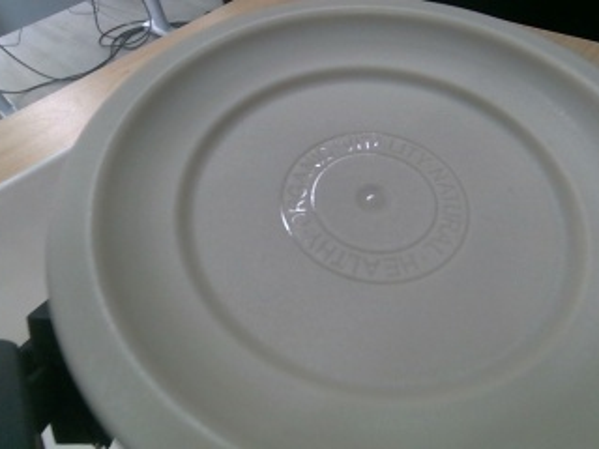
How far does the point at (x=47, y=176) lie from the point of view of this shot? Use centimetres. 17.0 centimetres.
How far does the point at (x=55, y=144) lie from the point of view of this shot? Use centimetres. 34.5 centimetres.
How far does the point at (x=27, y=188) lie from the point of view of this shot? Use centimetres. 16.6 centimetres.
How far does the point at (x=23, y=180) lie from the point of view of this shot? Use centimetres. 16.4 centimetres.
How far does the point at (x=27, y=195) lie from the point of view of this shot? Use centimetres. 16.7 centimetres.
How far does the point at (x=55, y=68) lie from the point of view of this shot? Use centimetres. 188.1 centimetres.
